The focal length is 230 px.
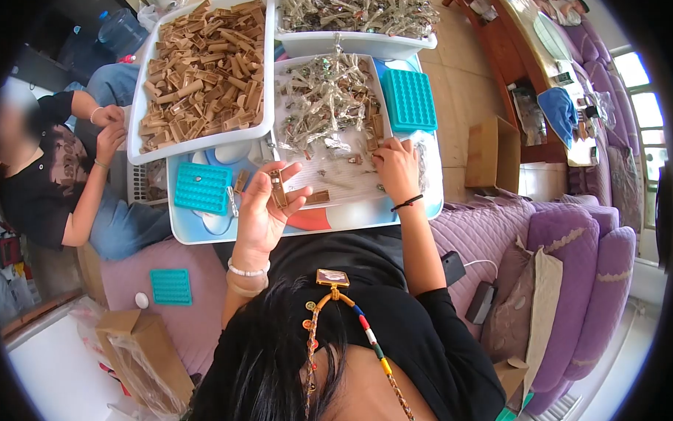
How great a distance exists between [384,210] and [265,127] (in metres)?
0.267

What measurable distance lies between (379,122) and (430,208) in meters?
0.202

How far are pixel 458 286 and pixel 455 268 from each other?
0.090 metres

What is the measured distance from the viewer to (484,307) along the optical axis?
529 millimetres

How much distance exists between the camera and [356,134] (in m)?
0.421

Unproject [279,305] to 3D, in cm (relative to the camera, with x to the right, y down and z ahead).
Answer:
(-6.4, 10.8, 23.6)

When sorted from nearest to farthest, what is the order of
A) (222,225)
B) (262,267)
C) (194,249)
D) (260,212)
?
1. (260,212)
2. (262,267)
3. (222,225)
4. (194,249)

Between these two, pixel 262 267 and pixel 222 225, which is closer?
pixel 262 267

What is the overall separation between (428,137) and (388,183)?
0.183 meters

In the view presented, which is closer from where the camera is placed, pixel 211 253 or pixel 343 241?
pixel 343 241

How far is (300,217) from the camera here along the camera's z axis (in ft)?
1.373

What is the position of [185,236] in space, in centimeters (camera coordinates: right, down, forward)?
(-31.7, 5.3, 39.6)

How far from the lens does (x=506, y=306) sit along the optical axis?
0.506 m

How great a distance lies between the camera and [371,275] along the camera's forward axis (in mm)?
374

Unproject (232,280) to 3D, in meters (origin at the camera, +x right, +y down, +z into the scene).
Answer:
(-0.151, 0.100, 0.292)

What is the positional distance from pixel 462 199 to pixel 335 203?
90.3 cm

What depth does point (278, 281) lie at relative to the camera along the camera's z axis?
27.6cm

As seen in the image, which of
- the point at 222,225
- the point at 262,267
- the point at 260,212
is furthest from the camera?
the point at 222,225

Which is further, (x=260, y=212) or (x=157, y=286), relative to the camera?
(x=157, y=286)

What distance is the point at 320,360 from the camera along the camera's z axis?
0.636 ft

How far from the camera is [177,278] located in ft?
1.490

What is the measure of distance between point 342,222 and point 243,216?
8.31 inches

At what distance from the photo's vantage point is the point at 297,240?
16.97 inches
